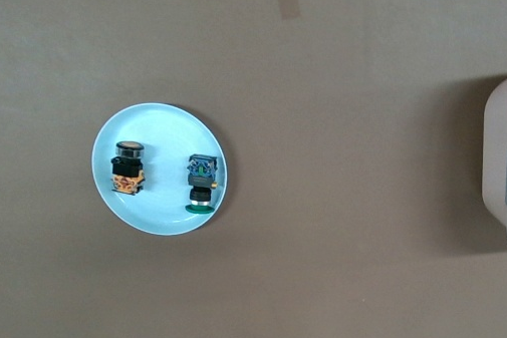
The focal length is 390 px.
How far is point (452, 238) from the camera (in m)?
0.59
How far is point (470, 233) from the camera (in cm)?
58.4
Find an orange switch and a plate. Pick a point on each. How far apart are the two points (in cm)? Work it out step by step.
Orange switch: at (127, 170), depth ~ 51.9 cm
Plate: at (163, 123), depth ~ 52.7 cm
Difference in the image plane ~ 7.8 cm
Depth difference = 52.7 - 51.9 = 0.8 cm
Total distance = sqrt(difference in the image plane**2 + depth difference**2) = sqrt(7.8**2 + 0.8**2) = 7.8 cm
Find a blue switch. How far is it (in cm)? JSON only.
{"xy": [202, 182], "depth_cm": 52.5}
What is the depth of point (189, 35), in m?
0.49
